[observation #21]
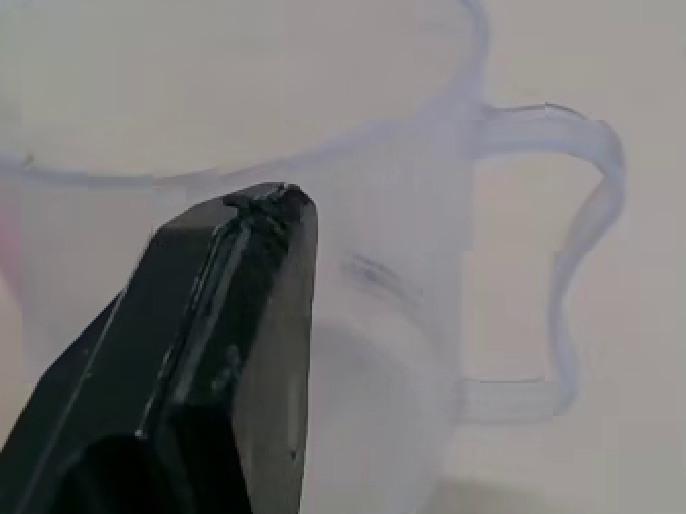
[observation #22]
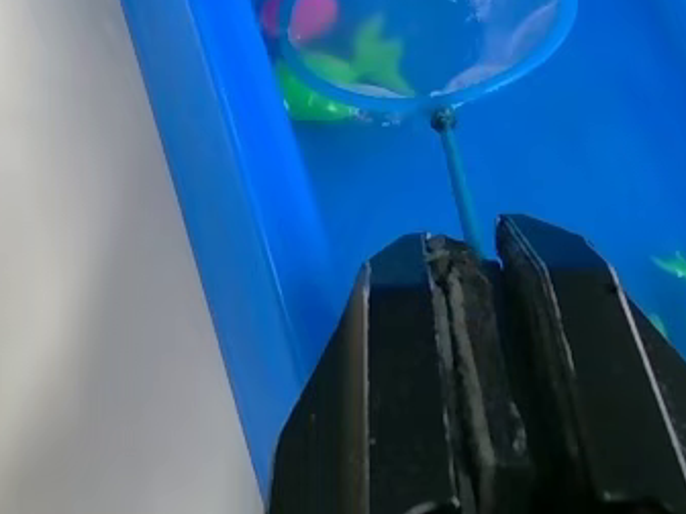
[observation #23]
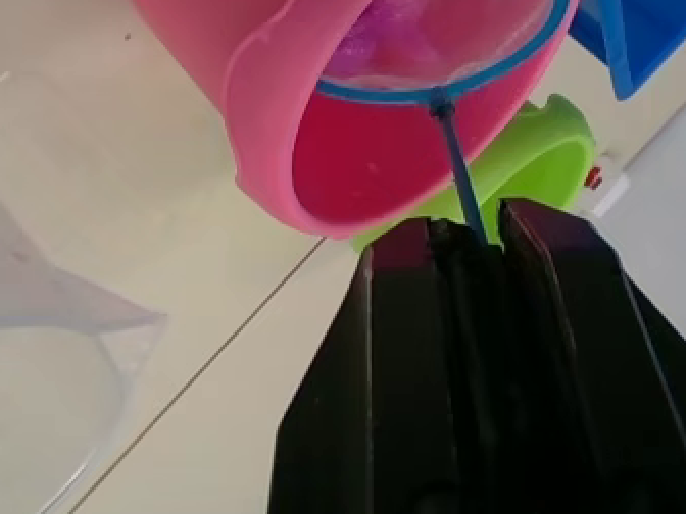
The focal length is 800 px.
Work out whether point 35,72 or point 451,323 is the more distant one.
point 35,72

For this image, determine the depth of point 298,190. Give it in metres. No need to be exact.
~0.21 m

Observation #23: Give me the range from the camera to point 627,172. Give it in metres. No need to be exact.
~0.75 m

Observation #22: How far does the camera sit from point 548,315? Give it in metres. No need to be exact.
~0.07 m

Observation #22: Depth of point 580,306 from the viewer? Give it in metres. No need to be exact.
~0.07 m

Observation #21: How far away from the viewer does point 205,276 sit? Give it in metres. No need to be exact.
~0.07 m

